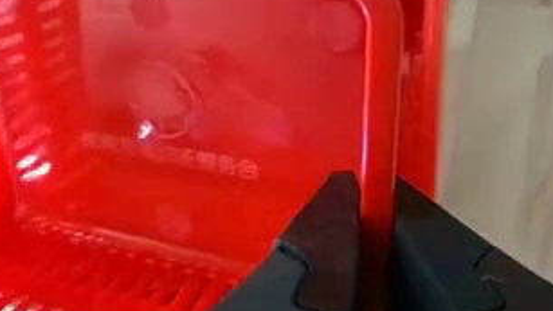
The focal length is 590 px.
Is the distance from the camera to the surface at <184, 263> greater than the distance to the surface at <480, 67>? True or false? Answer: false
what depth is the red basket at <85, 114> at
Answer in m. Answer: 0.177
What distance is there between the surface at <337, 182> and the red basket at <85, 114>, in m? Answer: 0.103
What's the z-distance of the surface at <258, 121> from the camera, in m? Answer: 0.161
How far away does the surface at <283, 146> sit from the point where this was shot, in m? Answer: 0.161
